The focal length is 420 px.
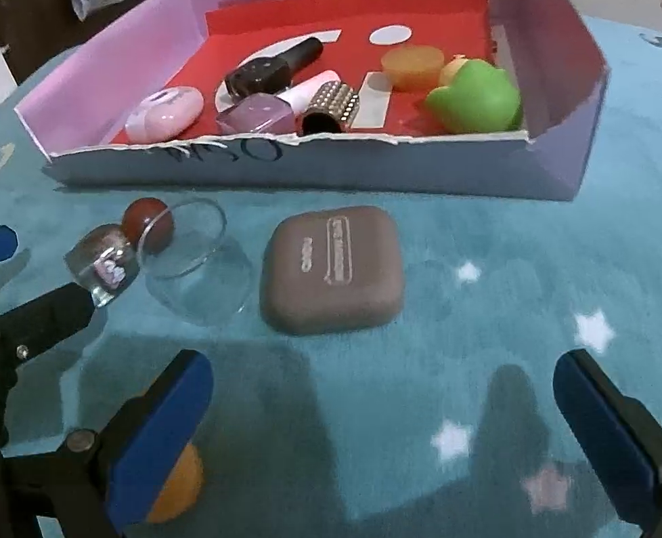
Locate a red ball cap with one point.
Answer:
(148, 224)

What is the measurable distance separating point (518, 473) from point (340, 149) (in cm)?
13.2

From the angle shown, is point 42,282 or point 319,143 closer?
point 319,143

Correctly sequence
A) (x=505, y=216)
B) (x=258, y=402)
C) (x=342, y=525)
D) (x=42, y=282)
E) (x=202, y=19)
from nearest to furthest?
(x=342, y=525)
(x=258, y=402)
(x=505, y=216)
(x=42, y=282)
(x=202, y=19)

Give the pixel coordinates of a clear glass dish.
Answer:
[191, 256]

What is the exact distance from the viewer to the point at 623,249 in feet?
0.459

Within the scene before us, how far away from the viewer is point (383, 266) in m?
0.140

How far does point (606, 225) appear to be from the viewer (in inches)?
5.86

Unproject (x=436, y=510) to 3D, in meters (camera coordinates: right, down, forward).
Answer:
(0.029, 0.073, 0.106)

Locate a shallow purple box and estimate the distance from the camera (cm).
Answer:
(570, 90), 15.2 cm

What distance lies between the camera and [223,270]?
16.7cm

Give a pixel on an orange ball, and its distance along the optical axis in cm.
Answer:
[174,490], 10.7 cm

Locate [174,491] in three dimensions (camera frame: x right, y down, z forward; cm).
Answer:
(-4.9, 6.7, 10.6)

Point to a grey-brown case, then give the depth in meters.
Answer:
(334, 270), 0.143 meters

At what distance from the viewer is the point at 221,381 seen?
0.145 m

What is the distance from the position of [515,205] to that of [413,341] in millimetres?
77

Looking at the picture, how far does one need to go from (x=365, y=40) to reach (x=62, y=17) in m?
0.867

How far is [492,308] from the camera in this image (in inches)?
5.54

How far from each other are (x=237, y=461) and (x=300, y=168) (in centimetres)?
12.1

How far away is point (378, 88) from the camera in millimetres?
236

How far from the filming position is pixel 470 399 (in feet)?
0.407

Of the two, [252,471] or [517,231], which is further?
[517,231]
